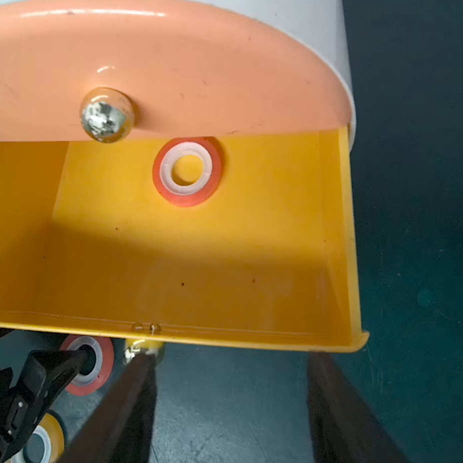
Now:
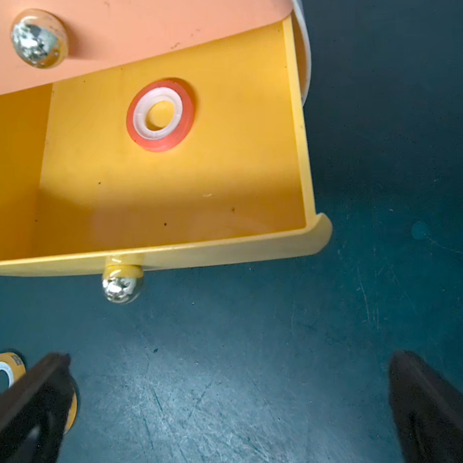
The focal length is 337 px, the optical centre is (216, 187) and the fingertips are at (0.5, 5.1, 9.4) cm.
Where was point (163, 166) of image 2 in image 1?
[185, 222]
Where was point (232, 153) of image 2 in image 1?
[258, 221]
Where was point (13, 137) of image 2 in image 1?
[36, 169]
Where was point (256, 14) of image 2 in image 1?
[318, 121]
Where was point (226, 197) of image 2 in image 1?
[248, 265]
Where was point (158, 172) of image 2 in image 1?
[179, 227]
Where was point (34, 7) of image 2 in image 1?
[109, 86]
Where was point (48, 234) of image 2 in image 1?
[56, 274]
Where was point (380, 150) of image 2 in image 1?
[391, 214]
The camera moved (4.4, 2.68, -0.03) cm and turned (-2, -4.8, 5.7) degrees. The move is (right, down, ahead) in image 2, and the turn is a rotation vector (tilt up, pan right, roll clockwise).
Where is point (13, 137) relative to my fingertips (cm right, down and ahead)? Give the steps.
In image 1: (36, 169)
Lens distortion: small
Corrected for the turn = (36, 169) rotated by (2, 4.8, -5.7) degrees = (69, 174)
Parallax in x = 69 - 13 = 56 px
Pixels from centre = 69 - 216 = -147 px
Depth = (focal length × move right - pixels from centre × move ahead) / parallax = (337 × 4.4 - (-147) × (-0.03)) / 56 = (1482.8 - 4.41) / 56 = 1478.39 / 56 = 26.4 cm
Right of the camera ≈ -16.0 cm
Down from the camera ≈ -3.7 cm
From the fingertips = (right, down, depth) - fingertips = (-16.0, -3.7, 26.4) - (0.5, 5.1, 9.4) = (-16.5, -8.8, 17.0) cm
Between the fingers? no
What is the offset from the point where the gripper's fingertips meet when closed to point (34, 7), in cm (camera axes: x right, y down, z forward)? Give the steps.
In image 1: (109, 86)
Lens distortion: small
Corrected for the turn = (109, 86) rotated by (2, 4.8, -5.7) degrees = (129, 85)
Parallax in x = 129 - 34 = 95 px
Pixels from centre = 129 - 216 = -87 px
Depth = (focal length × move right - pixels from centre × move ahead) / parallax = (337 × 4.4 - (-87) × (-0.03)) / 95 = (1482.8 - 2.61) / 95 = 1480.19 / 95 = 15.6 cm
Right of the camera ≈ -8.5 cm
Down from the camera ≈ -7.8 cm
From the fingertips = (right, down, depth) - fingertips = (-8.5, -7.8, 15.6) - (0.5, 5.1, 9.4) = (-9.0, -12.9, 6.2) cm
Between the fingers? no
